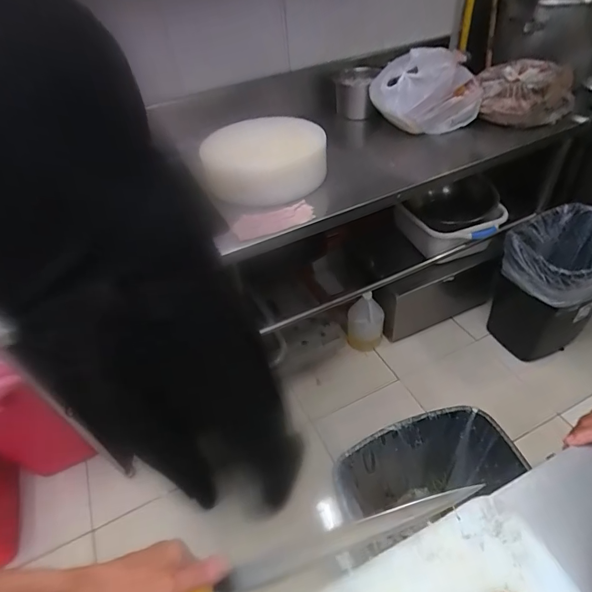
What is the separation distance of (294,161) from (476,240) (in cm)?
71.1

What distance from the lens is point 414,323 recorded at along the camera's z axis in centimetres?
169.4

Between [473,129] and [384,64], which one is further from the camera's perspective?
[384,64]

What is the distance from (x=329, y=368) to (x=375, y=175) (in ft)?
2.432

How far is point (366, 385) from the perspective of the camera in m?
1.545

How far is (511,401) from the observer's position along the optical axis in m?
1.424

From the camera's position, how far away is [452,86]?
1.227 meters

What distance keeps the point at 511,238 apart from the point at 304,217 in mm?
793

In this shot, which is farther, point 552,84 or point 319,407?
point 319,407

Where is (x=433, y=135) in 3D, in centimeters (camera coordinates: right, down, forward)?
(45.1, -52.7, 131.5)

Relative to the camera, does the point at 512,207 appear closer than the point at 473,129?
No

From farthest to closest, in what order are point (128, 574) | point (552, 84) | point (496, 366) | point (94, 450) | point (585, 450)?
1. point (496, 366)
2. point (94, 450)
3. point (552, 84)
4. point (585, 450)
5. point (128, 574)

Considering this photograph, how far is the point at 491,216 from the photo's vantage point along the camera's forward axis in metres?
1.445

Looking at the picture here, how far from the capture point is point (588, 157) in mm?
1425

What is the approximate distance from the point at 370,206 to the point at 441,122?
0.477 metres

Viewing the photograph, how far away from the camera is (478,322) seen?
170.6 cm

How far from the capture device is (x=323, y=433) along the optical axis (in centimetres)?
153.0

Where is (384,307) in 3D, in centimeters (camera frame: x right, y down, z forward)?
(33.6, 4.3, 152.7)

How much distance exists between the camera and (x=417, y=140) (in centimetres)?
134.0

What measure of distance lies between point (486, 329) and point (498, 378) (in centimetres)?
25.0

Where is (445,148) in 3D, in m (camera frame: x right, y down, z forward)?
(0.500, -0.493, 1.338)

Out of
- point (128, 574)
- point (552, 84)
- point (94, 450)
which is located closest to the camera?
point (128, 574)

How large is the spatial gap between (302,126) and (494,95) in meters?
0.667
